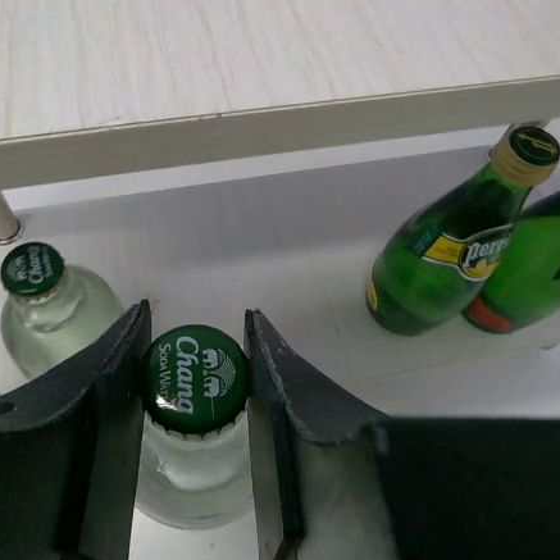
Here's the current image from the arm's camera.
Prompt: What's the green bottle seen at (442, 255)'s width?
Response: 0.050 meters, roughly.

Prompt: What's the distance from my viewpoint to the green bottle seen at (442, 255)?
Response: Depth: 0.297 meters.

